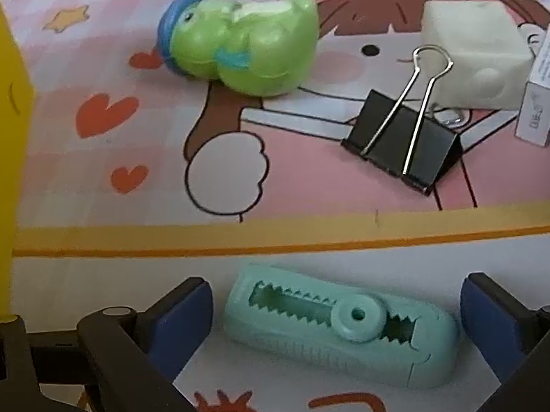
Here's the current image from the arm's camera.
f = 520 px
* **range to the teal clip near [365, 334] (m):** 0.14
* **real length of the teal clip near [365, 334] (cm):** 7
